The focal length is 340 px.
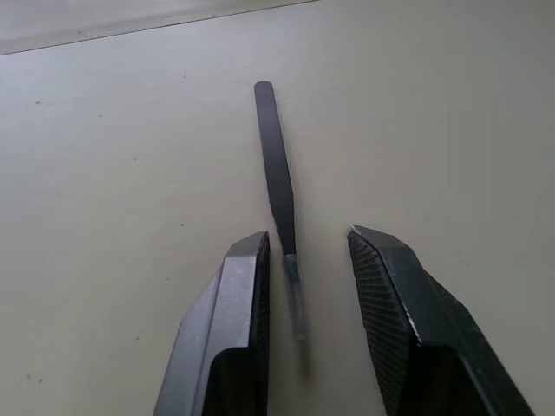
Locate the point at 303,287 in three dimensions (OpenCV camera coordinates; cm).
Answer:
(0.8, 2.3, 9.6)

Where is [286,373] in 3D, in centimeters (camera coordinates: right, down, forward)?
(0.2, 4.1, 8.4)

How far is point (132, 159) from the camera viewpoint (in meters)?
0.13

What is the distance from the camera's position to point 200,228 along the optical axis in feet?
0.36

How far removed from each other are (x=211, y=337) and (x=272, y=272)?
3.9cm

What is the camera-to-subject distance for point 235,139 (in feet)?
0.42

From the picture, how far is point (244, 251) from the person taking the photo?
0.08 m

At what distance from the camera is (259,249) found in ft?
0.27

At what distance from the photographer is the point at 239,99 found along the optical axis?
0.14 metres

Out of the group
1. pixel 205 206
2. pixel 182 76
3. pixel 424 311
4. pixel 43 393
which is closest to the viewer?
pixel 424 311

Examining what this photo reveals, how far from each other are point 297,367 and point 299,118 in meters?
0.09

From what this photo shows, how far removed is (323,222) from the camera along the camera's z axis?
107 millimetres

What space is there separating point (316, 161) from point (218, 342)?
2.98 inches

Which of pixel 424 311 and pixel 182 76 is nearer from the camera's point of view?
pixel 424 311

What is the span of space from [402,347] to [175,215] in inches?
3.10

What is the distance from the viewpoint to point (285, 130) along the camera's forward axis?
12.9 cm

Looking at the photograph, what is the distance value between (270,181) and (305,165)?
0.049ft

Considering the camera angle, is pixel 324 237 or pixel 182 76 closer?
pixel 324 237

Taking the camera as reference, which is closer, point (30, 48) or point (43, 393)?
point (43, 393)

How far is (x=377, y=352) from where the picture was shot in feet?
0.25

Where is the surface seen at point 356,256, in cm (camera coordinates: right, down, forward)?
(2.1, 1.3, 9.1)

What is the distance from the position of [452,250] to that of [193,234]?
0.08 metres

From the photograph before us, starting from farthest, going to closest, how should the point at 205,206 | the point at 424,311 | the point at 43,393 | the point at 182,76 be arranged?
1. the point at 182,76
2. the point at 205,206
3. the point at 43,393
4. the point at 424,311
